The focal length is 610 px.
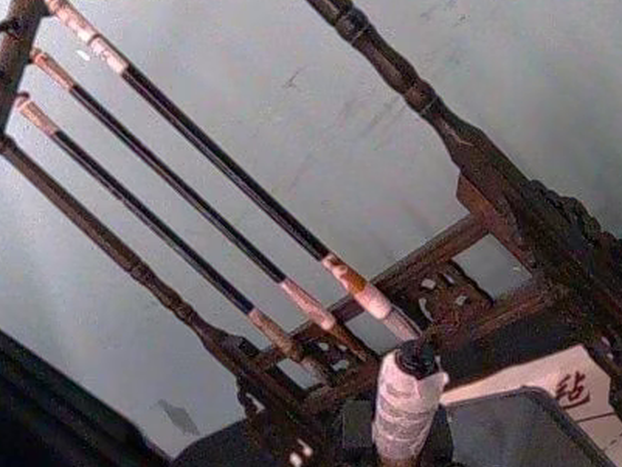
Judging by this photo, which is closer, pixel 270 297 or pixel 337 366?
pixel 337 366

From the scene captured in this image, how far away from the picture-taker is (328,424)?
442 mm

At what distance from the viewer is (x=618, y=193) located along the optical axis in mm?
357

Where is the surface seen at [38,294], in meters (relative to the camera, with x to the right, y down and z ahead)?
(-0.366, 0.081, 0.859)

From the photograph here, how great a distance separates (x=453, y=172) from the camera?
40.7 cm

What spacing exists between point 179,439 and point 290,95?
708 mm

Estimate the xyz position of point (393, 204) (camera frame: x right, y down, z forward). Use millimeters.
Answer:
(62, -22, 451)

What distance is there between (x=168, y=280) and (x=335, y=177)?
28.8 centimetres

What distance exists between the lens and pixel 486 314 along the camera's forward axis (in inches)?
12.02

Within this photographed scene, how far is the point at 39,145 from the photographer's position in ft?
2.007

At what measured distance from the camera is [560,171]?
0.367m

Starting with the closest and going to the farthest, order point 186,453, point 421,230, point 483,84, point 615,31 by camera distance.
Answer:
1. point 615,31
2. point 483,84
3. point 421,230
4. point 186,453

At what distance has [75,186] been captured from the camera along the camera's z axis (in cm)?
64.1

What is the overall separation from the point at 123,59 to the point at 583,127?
0.833 feet

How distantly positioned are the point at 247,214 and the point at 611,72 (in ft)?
1.037

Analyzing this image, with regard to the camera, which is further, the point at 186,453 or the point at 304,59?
the point at 186,453

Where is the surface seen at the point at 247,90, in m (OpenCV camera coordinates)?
(-0.045, -0.104, 0.449)

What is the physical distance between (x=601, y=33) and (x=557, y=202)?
10.1 cm

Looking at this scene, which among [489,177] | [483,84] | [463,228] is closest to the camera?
[489,177]

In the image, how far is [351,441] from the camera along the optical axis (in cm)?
14.7

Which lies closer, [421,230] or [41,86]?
[421,230]

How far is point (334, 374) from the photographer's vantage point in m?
0.391

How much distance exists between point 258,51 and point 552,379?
0.282 metres
